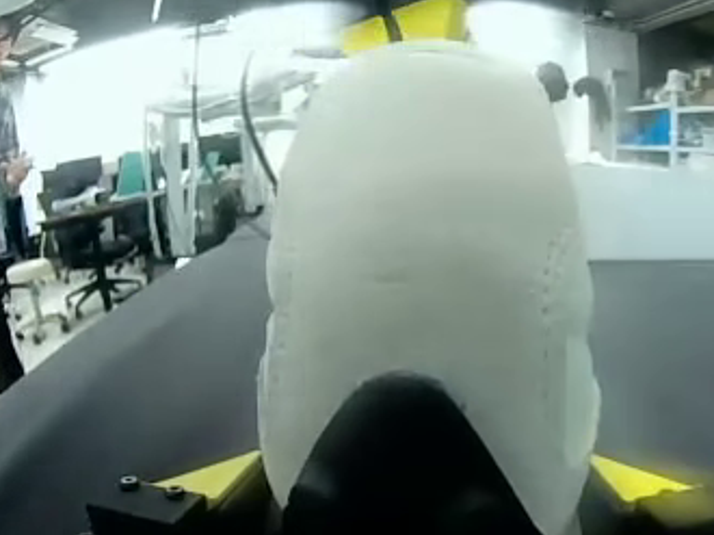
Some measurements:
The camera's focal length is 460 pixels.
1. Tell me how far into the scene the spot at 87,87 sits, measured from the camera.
12.9 ft
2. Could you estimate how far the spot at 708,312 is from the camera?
0.8 ft
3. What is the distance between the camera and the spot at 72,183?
14.2 ft
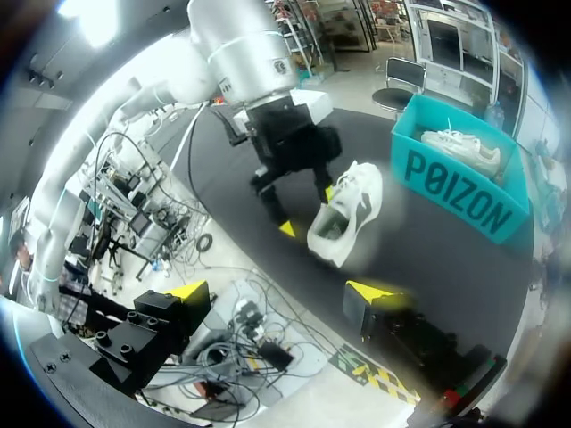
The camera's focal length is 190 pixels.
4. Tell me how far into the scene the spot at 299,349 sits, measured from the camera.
2.8 ft
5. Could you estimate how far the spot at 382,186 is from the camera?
1.5 ft
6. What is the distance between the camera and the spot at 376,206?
1.3 ft
